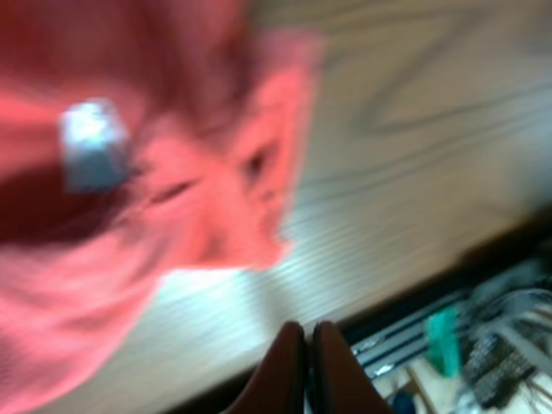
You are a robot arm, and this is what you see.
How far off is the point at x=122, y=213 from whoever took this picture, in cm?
15.5cm
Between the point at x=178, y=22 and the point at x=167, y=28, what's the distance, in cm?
0.5cm
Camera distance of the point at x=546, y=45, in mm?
250mm
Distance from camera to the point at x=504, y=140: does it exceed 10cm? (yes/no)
yes
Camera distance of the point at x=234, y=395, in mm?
297mm
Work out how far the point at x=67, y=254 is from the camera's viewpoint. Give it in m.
0.149m
